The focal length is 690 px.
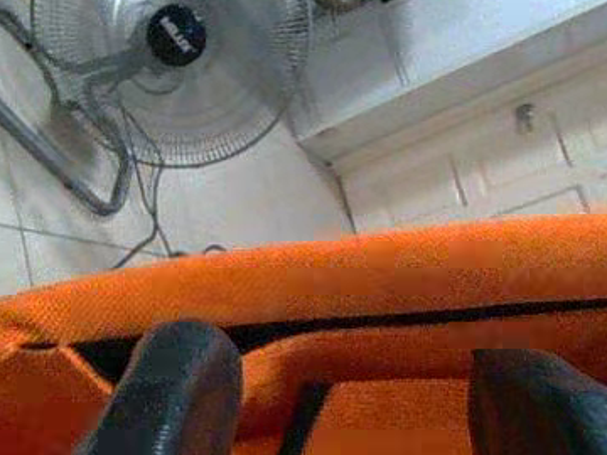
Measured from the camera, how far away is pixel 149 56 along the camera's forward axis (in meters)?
1.080

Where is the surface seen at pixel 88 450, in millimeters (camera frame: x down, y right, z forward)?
(22, -22, 66)

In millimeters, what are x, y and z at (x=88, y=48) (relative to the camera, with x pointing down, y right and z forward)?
(-280, -338, 1088)

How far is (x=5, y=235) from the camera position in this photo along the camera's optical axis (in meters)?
1.005

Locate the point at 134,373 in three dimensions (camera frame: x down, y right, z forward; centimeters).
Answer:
(1.8, -2.1, 8.2)

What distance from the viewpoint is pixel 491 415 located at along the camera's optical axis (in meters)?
0.093

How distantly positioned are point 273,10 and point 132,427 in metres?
1.123

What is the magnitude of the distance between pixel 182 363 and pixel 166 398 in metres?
0.010

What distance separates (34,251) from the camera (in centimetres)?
104.4

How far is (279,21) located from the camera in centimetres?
113.7

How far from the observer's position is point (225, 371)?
0.094 meters

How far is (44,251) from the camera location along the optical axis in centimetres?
106.2

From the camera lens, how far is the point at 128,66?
43.21 inches

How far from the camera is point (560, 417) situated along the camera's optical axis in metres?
0.073
